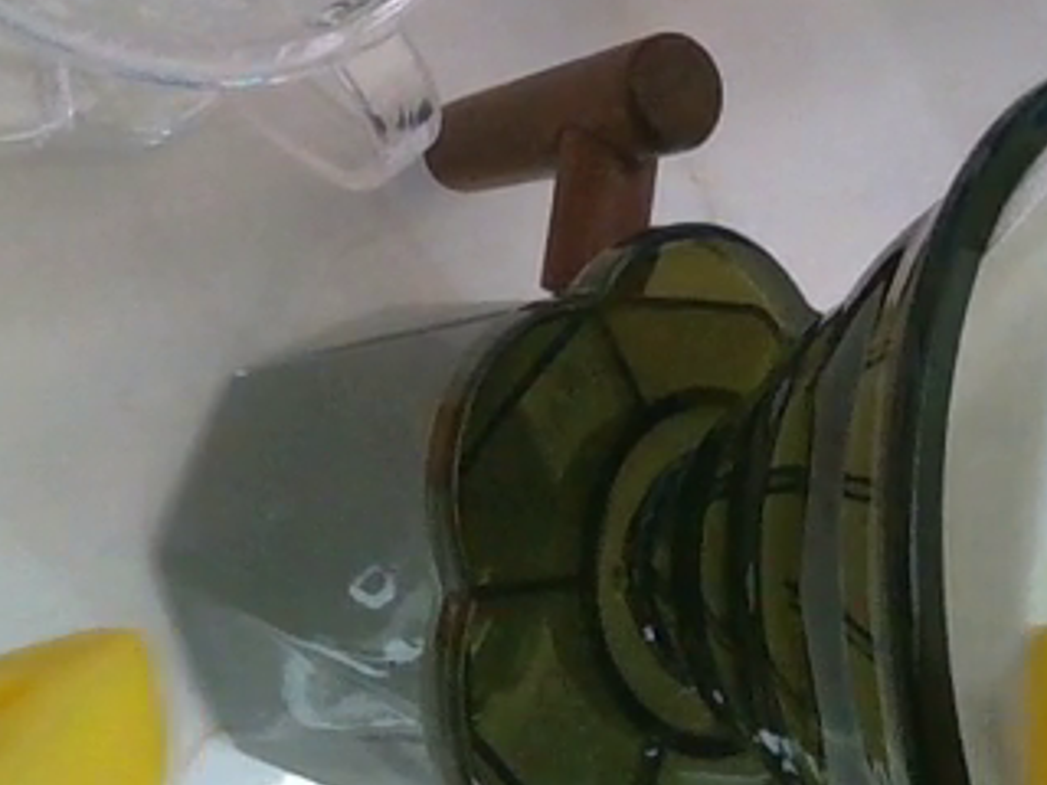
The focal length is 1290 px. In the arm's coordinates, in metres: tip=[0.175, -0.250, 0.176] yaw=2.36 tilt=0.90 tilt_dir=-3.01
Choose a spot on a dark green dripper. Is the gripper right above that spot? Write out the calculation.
Dark green dripper: pixel (600, 577)
Spot straight below the gripper: (17, 591)
Gap right in the image ~ 0.048 m
Gap up in the image ~ 0.004 m
Image right, in the arm's axes = (cos(yaw), sin(yaw)) = (cos(2.36), sin(2.36)) = (-0.710, 0.704)
Image up, in the arm's axes = (-sin(yaw), cos(yaw)) = (-0.704, -0.710)
Move = gap right * image right + gap up * image up = 0.048 * (-0.710, 0.704) + 0.004 * (-0.704, -0.710) = (-0.037, 0.031) m
New position = tip + move = (0.175, -0.250) + (-0.037, 0.031) = (0.138, -0.219) m
Length of the move = sqrt((-0.037)**2 + 0.031**2) = 0.048 m
Lined up (within 0.02 m)? 0.048 >= 0.02, so no
